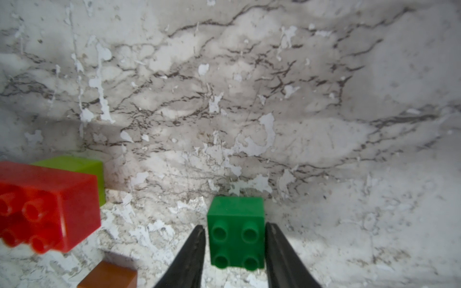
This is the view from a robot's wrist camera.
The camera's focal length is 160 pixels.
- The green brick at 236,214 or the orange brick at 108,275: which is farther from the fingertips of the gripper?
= orange brick
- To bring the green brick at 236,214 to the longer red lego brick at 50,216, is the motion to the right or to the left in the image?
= left
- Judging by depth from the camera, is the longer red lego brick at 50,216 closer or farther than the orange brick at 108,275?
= closer
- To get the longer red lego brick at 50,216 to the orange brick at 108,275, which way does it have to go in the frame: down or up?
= down
